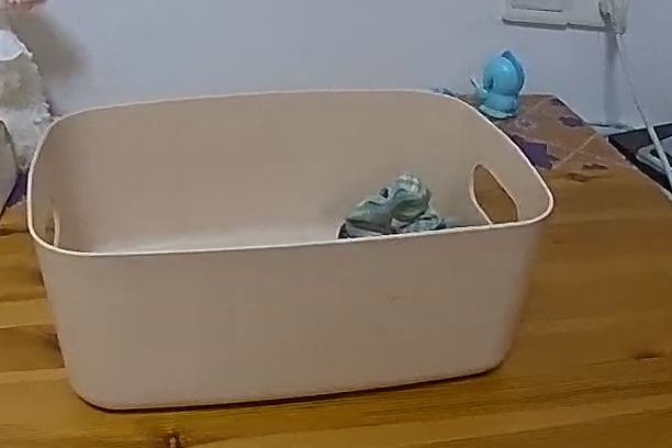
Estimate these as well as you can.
Is the beige basket near (197, 272) less than 0.4 metres wide from edge to edge?
[a] No
[b] Yes
-> [b]
Picture the camera frozen in place: which way must the beige basket near (197, 272) move to reach the horizontal centre of the image?
[a] right
[b] left
-> [a]
